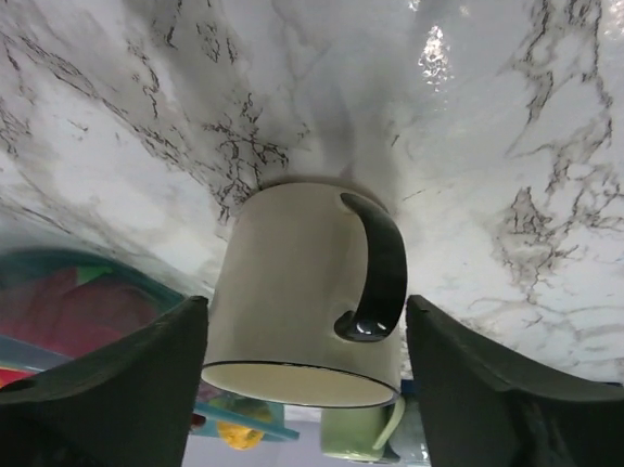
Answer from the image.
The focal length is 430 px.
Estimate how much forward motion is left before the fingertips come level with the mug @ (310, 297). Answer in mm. 8 mm or so.
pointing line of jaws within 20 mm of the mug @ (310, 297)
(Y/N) Y
